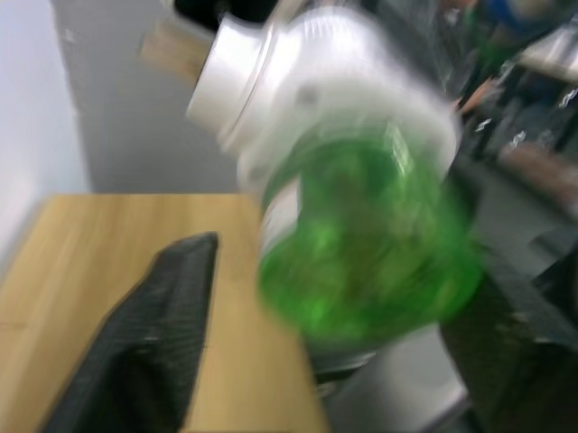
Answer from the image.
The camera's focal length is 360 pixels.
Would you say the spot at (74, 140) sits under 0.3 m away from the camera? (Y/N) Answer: N
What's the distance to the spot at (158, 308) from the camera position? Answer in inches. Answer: ~2.5 in
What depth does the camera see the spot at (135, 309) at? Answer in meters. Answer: ~0.063 m
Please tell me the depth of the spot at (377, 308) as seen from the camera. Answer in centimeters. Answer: ~6.9 cm
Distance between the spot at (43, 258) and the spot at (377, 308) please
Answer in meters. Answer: ~0.424 m
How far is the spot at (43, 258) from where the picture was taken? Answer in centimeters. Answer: ~38.4 cm
